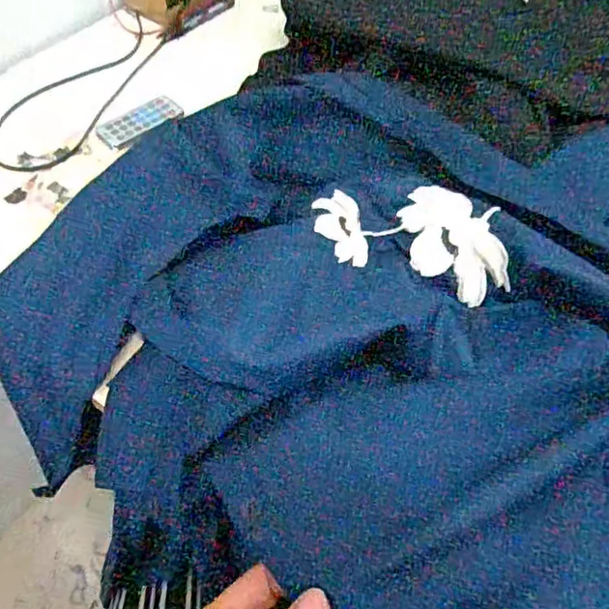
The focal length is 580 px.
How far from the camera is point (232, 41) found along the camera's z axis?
2.190 ft

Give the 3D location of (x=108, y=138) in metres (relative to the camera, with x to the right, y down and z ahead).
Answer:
(-0.191, -0.162, 0.566)

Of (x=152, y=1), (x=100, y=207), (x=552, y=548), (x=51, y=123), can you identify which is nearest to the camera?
(x=552, y=548)

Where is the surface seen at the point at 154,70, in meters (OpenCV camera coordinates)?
(-0.164, -0.255, 0.632)

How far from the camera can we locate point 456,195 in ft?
1.318

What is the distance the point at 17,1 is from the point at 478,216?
55.4 cm

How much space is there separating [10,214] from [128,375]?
0.213 metres

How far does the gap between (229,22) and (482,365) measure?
19.92 inches

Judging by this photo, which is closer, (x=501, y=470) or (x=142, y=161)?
(x=501, y=470)

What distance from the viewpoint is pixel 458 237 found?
396mm

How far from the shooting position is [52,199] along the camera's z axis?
52.4 centimetres

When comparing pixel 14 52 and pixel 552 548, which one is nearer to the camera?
pixel 552 548

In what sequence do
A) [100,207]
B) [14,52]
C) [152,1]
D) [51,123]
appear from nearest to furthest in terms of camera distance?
1. [100,207]
2. [51,123]
3. [14,52]
4. [152,1]

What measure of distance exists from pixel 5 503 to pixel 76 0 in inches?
31.68

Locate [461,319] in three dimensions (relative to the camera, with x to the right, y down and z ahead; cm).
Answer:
(11.3, 1.1, 41.9)

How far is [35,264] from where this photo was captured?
460mm

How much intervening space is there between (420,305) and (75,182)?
33.8 cm

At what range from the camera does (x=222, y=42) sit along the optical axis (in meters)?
0.666

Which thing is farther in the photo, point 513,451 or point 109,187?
point 109,187

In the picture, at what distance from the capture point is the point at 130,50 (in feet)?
2.148

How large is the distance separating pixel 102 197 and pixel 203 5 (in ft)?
1.159

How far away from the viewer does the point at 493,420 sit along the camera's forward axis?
0.414 m

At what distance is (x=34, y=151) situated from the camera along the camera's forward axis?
56.2 centimetres
